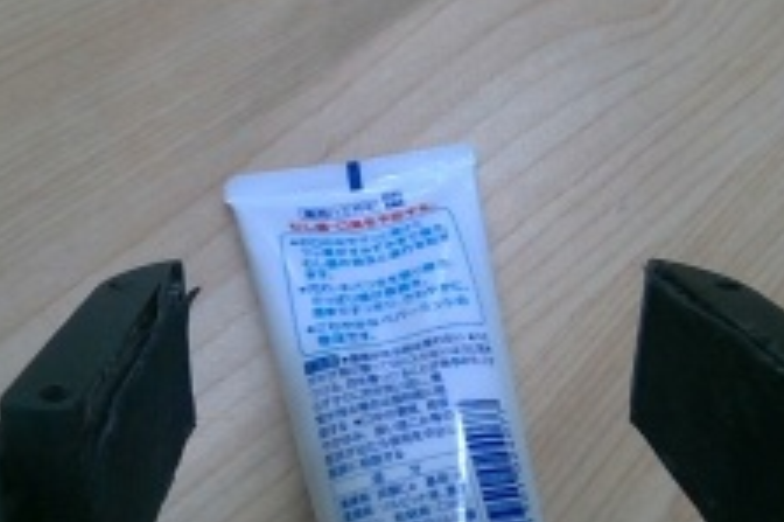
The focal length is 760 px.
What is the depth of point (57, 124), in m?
0.191
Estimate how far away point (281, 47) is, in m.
0.202
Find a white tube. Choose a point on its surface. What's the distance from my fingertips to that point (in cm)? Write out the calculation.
Where the fingertips would meet: pixel (397, 320), depth ≈ 11.4 cm
White tube: pixel (397, 429), depth ≈ 14.9 cm
Ahead = object depth − fingertip depth = 14.9 − 11.4 = 3.5 cm
Right of the fingertips ≈ 0.3 cm
Down from the fingertips ≈ 2.4 cm
Distance = √(ahead² + right² + down²) = √(3.5² + 0.3² + 2.4²) = 4.3 cm
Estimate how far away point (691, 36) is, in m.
0.214
